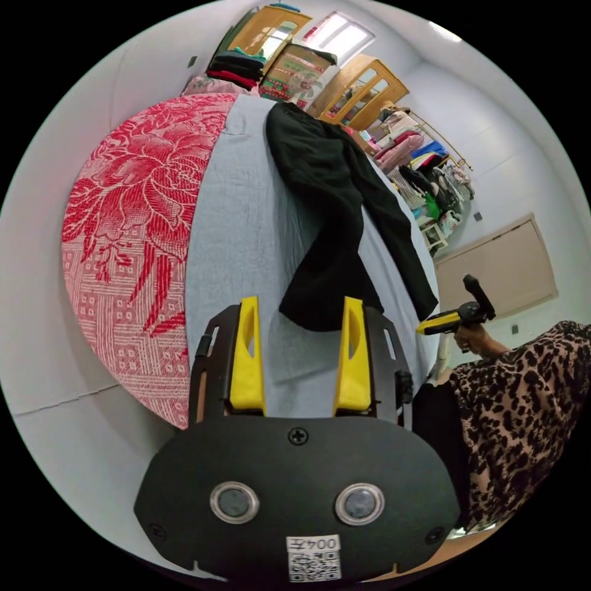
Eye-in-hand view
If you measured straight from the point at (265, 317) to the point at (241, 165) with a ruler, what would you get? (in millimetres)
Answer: 311mm
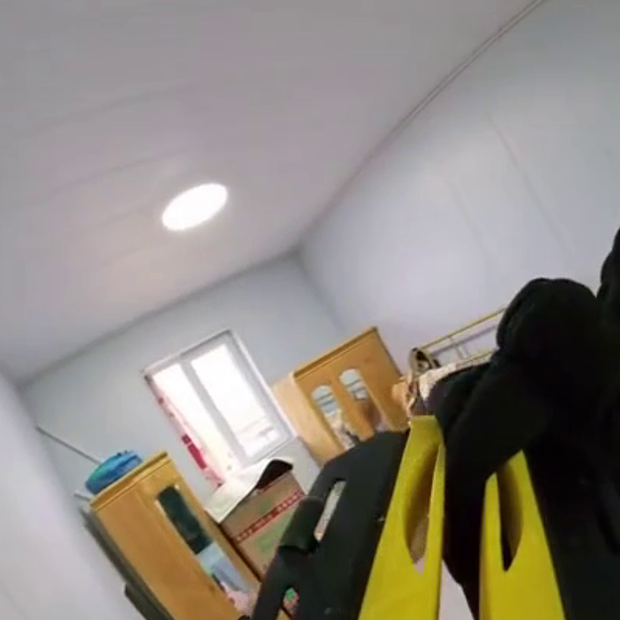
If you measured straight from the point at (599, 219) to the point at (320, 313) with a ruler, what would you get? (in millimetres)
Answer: 2960mm
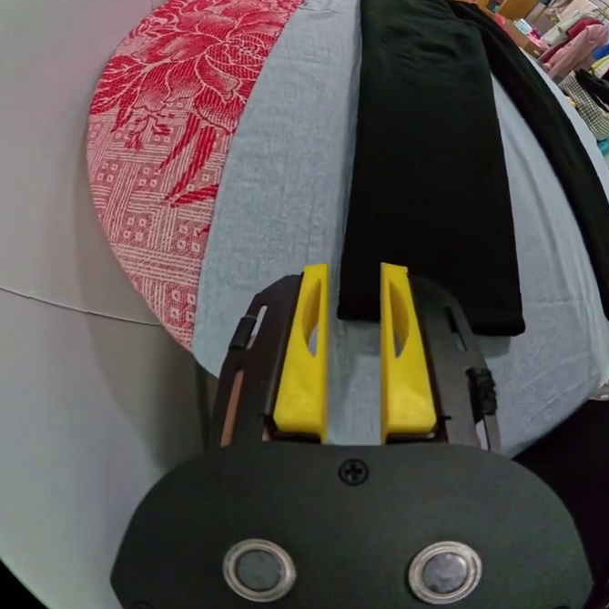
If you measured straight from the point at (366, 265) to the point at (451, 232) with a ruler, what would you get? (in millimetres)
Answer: 101mm
